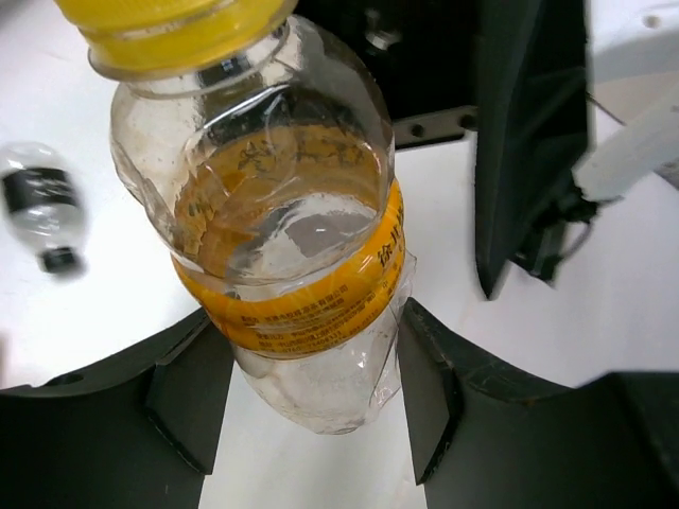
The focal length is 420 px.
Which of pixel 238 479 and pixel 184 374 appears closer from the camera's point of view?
pixel 184 374

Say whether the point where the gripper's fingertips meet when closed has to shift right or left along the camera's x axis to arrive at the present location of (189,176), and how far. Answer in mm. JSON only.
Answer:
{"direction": "left", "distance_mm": 21}

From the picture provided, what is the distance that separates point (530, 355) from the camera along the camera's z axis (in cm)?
61.2

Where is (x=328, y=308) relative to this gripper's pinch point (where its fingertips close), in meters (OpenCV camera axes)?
(0.005, -0.006, -0.059)

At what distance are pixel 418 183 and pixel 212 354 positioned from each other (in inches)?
21.67

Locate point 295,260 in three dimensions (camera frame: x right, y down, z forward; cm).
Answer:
(-0.7, 0.0, 8.5)

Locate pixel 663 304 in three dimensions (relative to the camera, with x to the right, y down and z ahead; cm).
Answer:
(58.6, 8.2, 72.6)

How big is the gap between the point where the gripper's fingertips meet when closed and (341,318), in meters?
0.06

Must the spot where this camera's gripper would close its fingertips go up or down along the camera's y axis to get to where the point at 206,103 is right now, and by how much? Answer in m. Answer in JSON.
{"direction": "up", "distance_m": 0.044}

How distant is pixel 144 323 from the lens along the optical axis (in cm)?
46.6

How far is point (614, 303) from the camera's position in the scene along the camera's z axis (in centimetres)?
68.9

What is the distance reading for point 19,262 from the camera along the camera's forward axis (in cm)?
44.3

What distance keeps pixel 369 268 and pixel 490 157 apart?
0.04m

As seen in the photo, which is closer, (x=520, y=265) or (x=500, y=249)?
(x=500, y=249)

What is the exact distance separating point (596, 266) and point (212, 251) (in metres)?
0.77

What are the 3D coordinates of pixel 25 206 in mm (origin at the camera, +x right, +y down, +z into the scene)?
(-304, -52, 411)

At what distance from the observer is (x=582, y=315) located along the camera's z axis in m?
0.66

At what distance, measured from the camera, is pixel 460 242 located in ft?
2.05

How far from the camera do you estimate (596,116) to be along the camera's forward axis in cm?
78.1

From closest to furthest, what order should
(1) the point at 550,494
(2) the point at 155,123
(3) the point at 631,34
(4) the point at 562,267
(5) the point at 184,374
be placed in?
(1) the point at 550,494, (2) the point at 155,123, (5) the point at 184,374, (3) the point at 631,34, (4) the point at 562,267

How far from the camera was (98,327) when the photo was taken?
451 millimetres

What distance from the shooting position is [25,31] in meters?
0.50

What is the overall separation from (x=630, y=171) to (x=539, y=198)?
45.4cm

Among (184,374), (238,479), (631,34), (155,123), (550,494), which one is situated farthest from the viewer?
(238,479)

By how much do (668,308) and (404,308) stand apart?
0.83 m

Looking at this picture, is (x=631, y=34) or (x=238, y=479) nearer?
(x=631, y=34)

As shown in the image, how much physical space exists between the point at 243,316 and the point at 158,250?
0.44 metres
